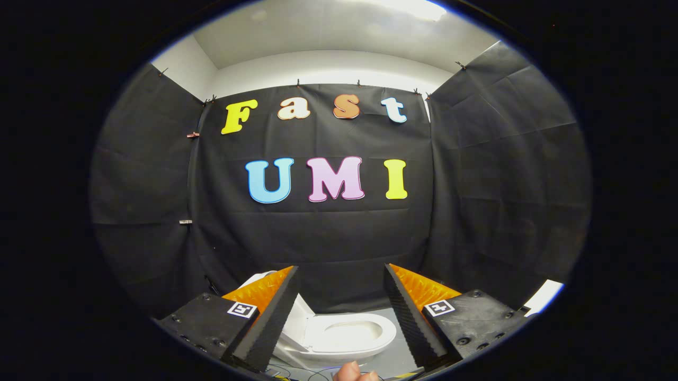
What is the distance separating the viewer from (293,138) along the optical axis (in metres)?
1.041

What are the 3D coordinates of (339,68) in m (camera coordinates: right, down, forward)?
(-0.033, -1.338, 1.141)

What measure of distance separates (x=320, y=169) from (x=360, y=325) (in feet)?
3.292

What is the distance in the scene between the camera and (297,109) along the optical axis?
106.7 cm

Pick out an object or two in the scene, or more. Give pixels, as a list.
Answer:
- toilet (347, 338)

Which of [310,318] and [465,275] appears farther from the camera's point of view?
[465,275]

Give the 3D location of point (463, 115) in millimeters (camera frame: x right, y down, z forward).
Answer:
(805, -637, 827)

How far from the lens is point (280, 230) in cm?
98.1

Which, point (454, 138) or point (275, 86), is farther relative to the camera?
point (275, 86)

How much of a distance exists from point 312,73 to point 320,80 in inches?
5.85

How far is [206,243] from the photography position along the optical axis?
894mm

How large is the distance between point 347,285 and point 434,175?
1095 mm

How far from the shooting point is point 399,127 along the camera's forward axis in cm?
116.1

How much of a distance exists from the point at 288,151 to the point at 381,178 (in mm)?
631

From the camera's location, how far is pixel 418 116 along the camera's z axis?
3.897 feet

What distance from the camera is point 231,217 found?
93.2cm

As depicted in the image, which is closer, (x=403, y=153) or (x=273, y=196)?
(x=273, y=196)

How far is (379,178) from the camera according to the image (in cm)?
110.4
